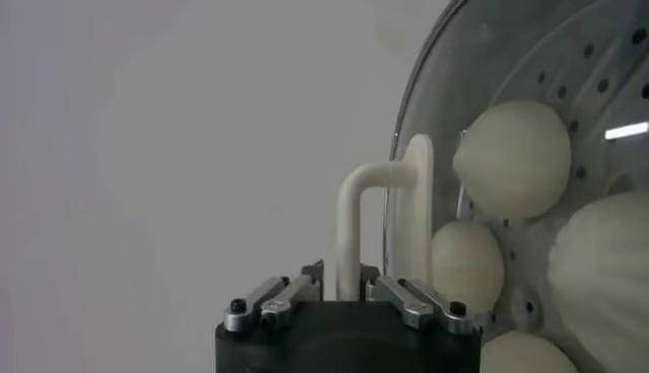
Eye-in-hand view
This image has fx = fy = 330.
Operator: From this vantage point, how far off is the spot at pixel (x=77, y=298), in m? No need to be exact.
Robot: Approximately 0.49 m.
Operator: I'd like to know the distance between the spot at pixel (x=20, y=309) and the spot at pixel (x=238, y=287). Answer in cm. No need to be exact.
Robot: Approximately 31 cm.
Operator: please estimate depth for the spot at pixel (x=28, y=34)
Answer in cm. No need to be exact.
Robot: Approximately 51 cm.
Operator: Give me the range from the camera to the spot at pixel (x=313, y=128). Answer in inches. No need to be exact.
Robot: Approximately 21 in.
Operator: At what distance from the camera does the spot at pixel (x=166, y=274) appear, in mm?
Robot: Approximately 497 mm.
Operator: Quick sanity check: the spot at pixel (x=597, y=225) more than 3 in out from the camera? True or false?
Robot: True.
